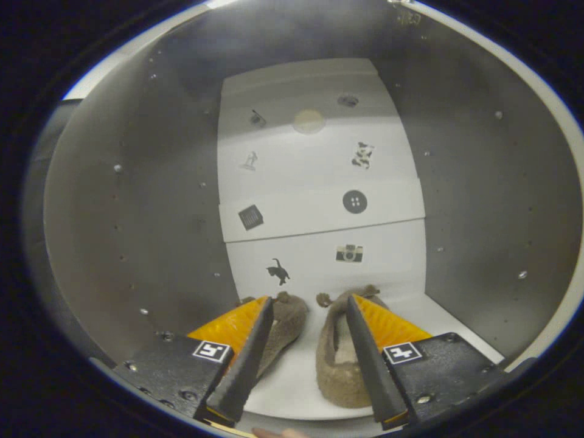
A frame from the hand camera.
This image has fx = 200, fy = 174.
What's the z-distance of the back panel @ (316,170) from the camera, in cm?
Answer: About 30.9 centimetres from the camera.
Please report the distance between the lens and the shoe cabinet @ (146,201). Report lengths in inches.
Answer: 6.7 inches or so.
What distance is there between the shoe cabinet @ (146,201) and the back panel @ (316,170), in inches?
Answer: Estimated: 9.8 inches.
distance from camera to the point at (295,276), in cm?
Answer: About 30.7 centimetres from the camera.
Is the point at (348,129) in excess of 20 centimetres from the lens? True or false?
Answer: true
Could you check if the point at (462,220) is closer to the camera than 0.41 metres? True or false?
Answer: true
